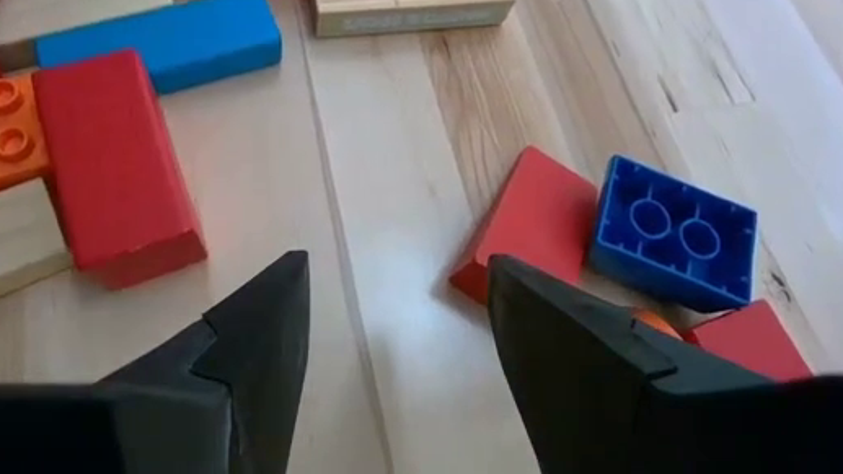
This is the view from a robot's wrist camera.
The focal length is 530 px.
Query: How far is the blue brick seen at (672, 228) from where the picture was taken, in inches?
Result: 6in
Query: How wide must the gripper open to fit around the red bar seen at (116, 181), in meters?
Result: 0.03m
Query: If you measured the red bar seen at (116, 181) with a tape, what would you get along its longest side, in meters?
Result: 0.06m
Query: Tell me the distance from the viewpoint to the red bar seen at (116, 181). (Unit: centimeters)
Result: 14cm
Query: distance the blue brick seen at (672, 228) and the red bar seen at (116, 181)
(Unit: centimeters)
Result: 16cm
